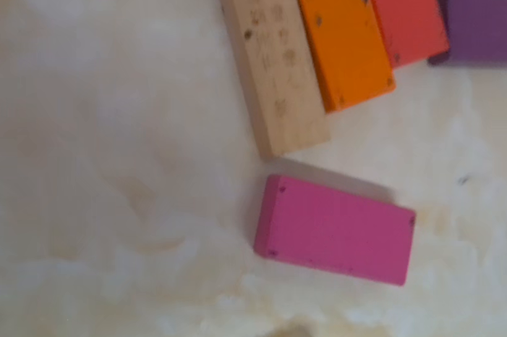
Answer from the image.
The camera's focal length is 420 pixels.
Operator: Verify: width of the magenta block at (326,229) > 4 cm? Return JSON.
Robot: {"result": false}
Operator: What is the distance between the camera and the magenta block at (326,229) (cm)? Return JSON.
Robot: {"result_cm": 15.3}
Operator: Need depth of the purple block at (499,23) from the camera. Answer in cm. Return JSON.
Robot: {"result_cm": 18.1}
